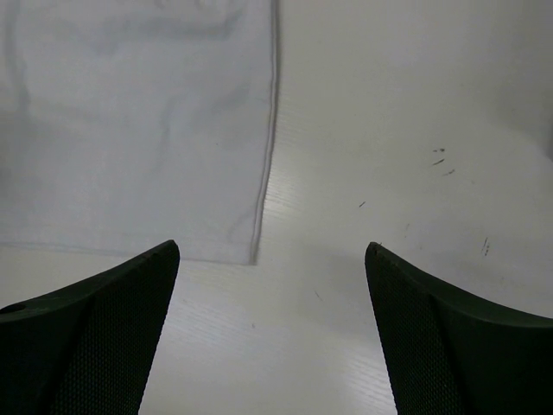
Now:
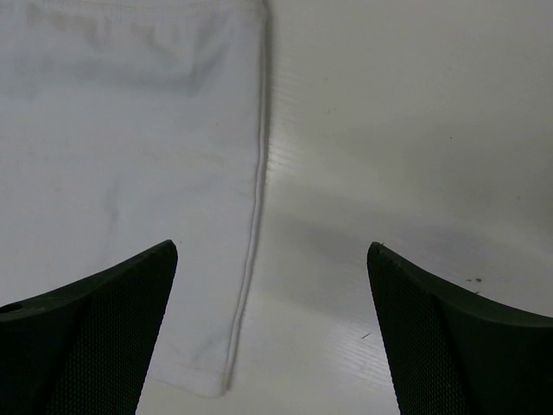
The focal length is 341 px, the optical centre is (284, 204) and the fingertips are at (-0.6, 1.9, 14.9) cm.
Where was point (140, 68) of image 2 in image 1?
[189, 23]
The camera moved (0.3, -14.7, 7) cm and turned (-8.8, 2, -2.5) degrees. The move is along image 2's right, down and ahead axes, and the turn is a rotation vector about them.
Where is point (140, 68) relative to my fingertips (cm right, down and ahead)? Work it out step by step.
In image 1: (189, 23)
Lens distortion: small
Corrected for the turn = (189, 23) rotated by (8.8, -2, 2.5) degrees = (176, -58)
Parallax in y = -58 - 68 = -126 px
Pixels from centre = -58 - 204 = -262 px
Depth = (focal length × move down - pixels from centre × move ahead) / parallax = (341 × (-14.7) - (-262) × 7) / (-126) = (-5012.7 - (-1834)) / (-126) = -3178.7 / (-126) = 25.2 cm
Right of the camera ≈ -10.7 cm
Down from the camera ≈ -10.2 cm
From the fingertips = (right, down, depth) - fingertips = (-10.7, -10.2, 25.2) - (-0.6, 1.9, 14.9) = (-10.1, -12.1, 10.3) cm
If I closed now, would that point be between the fingertips? no
